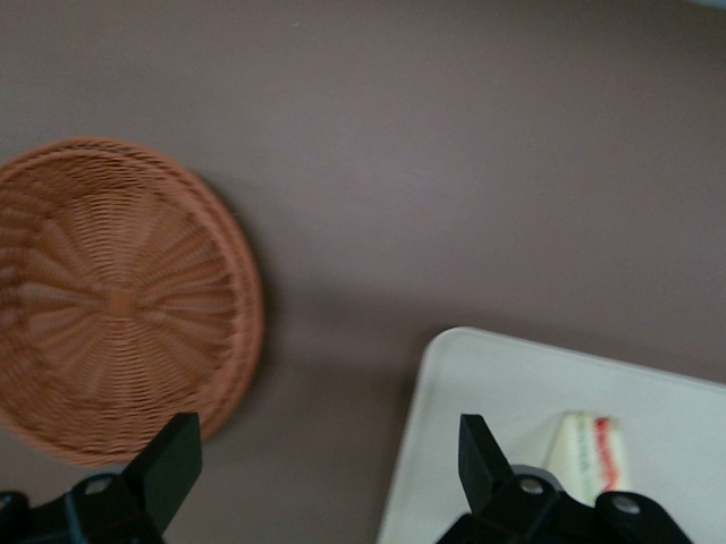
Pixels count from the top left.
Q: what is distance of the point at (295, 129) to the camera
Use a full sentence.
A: The z-distance from the camera to the point at (295, 129) is 404 millimeters.
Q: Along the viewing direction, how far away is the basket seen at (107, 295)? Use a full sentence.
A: The range from the camera to the basket seen at (107, 295) is 422 millimeters.
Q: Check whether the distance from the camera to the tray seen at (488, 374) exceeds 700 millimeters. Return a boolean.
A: false
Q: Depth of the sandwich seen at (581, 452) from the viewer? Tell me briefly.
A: The sandwich seen at (581, 452) sits 416 millimeters from the camera.
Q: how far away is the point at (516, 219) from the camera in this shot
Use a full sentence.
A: The camera sees the point at (516, 219) at a depth of 401 millimeters.
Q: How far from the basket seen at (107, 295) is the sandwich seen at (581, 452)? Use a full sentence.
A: The Euclidean distance from the sandwich seen at (581, 452) to the basket seen at (107, 295) measures 478 millimeters.
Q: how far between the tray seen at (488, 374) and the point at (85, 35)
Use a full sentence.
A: The point at (85, 35) lies at a distance from the tray seen at (488, 374) of about 493 millimeters.
